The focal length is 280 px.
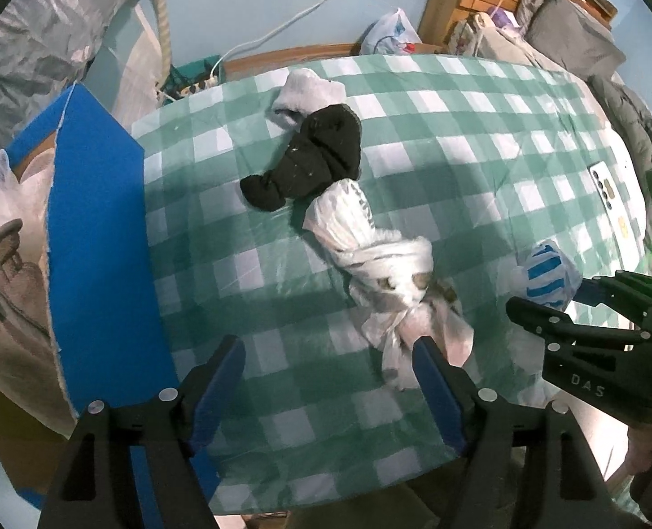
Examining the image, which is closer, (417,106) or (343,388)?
(343,388)

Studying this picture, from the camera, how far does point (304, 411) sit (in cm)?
17.6

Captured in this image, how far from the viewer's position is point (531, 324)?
133 mm

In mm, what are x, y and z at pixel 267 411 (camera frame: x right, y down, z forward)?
(-42, 106, 175)

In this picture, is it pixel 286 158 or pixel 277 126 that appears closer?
pixel 286 158

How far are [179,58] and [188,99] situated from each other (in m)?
1.111

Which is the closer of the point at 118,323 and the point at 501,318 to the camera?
the point at 118,323

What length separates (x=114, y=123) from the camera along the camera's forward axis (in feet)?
0.499

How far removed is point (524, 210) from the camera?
0.681 ft

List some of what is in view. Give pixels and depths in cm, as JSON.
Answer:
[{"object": "pale grey sock", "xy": [306, 91], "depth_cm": 16.6}, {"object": "black sock", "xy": [310, 161], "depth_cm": 16.7}]

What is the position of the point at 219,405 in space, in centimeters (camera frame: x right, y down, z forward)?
(-3.5, 4.7, 7.8)

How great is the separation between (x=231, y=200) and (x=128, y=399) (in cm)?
15.8

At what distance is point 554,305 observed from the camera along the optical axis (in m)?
0.131

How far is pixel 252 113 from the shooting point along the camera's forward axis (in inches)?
8.40

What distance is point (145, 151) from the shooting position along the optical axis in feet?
0.677

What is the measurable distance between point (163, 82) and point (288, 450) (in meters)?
1.260

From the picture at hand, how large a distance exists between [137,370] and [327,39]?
1403 mm

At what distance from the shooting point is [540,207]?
8.24 inches
